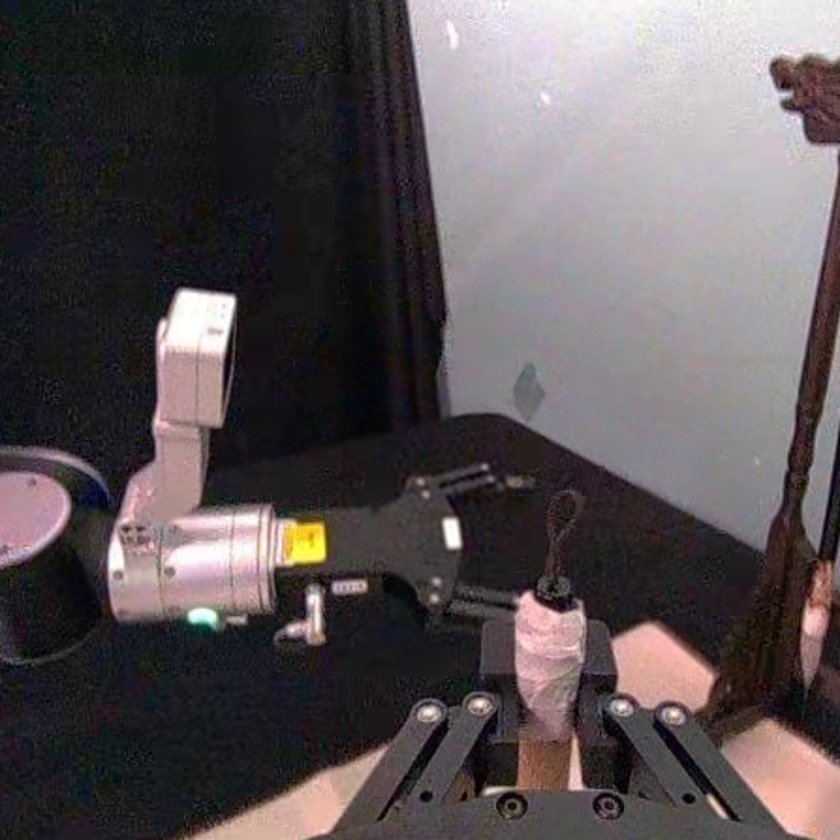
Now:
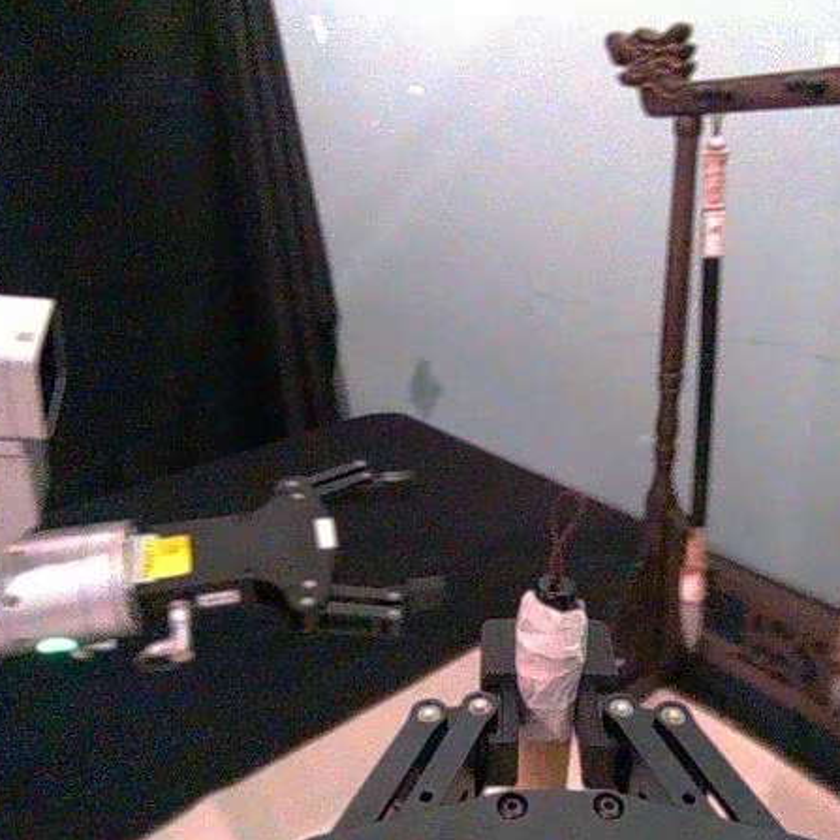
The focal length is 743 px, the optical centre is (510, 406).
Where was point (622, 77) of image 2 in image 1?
[784, 102]
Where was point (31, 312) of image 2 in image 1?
[219, 309]
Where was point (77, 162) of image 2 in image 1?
[220, 157]
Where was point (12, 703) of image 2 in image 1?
[142, 662]
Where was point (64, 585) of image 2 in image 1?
[215, 561]
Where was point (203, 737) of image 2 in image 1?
[315, 716]
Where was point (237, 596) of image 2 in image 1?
[365, 586]
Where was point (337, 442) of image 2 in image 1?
[440, 439]
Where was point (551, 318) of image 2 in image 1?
[668, 333]
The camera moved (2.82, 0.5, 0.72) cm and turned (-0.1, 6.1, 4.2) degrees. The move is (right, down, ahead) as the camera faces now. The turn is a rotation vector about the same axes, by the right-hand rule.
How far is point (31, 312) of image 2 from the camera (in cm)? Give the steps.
In image 1: (219, 309)
Lens distortion: small
Corrected for the turn = (219, 309) rotated by (0.1, -6.1, -4.2) degrees = (117, 328)
Parallax in x = 117 - 31 = 86 px
Pixels from centre = 117 - 510 = -393 px
Depth = (focal length * move right - pixels from centre * move ahead) / parallax = (743 * 2.82 - (-393) * 0.72) / 86 = (2095.26 - (-282.96)) / 86 = 2378.22 / 86 = 27.7 cm
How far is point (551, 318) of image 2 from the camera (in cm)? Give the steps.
In image 1: (668, 333)
Lens distortion: small
Corrected for the turn = (668, 333) rotated by (0.1, -6.1, -4.2) degrees = (581, 325)
Parallax in x = 581 - 551 = 30 px
Pixels from centre = 581 - 510 = 71 px
Depth = (focal length * move right - pixels from centre * move ahead) / parallax = (743 * 2.82 - 71 * 0.72) / 30 = (2095.26 - 51.12) / 30 = 2044.14 / 30 = 68.1 cm
